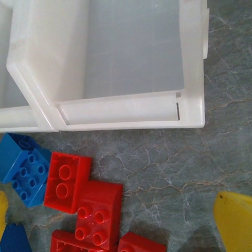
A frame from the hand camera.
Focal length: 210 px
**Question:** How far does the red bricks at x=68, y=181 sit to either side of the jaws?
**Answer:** 3.7cm left

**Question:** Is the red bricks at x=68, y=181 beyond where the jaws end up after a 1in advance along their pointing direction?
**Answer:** yep

